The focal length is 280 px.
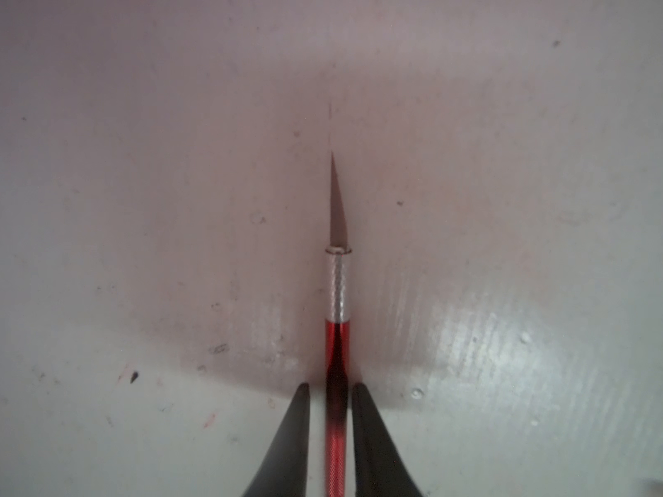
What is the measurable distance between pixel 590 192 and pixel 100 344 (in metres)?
0.160

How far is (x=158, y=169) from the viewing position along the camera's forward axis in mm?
81

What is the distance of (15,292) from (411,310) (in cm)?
13.9

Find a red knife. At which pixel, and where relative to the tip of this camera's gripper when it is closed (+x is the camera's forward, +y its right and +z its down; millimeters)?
[337, 345], offset (-6, 2, -20)

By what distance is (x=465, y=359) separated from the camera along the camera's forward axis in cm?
8.7

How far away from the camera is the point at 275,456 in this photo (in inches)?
2.59

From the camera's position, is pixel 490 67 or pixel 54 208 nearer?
pixel 490 67

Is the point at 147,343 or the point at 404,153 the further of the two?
the point at 147,343

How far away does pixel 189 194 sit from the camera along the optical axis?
82 mm

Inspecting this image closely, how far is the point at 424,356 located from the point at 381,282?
0.028m

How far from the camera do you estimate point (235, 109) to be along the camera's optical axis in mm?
74

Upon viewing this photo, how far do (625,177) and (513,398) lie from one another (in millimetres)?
66

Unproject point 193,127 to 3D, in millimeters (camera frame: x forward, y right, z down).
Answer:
(76, -38, -32)

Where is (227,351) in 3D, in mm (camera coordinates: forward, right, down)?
(97, -36, 34)

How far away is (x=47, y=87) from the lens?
0.255 feet

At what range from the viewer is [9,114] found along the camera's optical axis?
0.266ft
